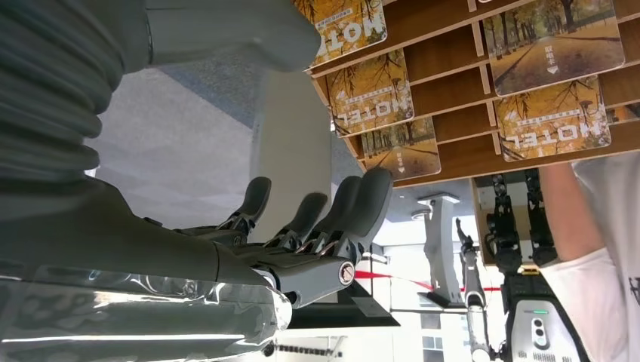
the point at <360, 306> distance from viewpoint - 23in.
